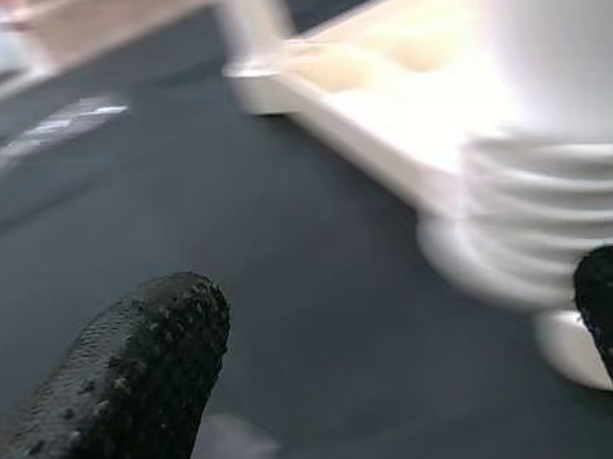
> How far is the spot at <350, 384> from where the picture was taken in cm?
22.6 cm
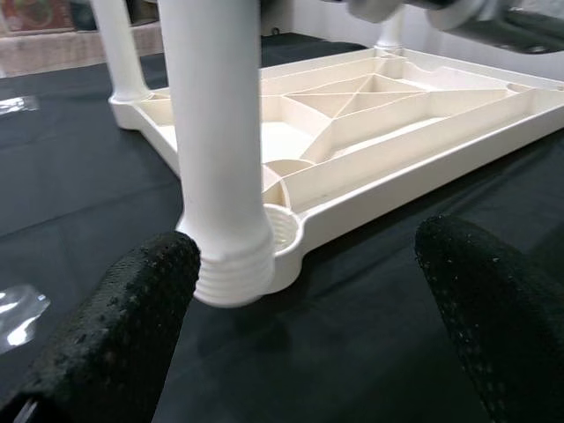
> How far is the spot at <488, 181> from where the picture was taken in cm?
33.2 cm
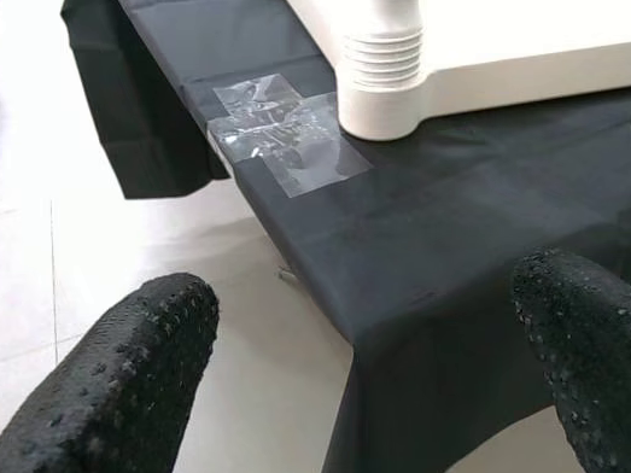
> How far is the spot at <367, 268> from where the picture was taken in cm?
22.0 cm
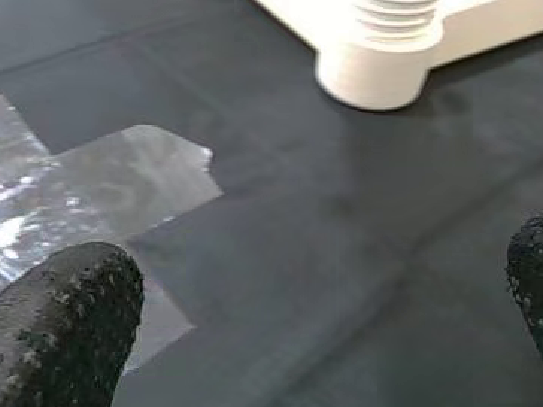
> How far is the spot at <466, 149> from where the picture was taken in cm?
25.5 cm
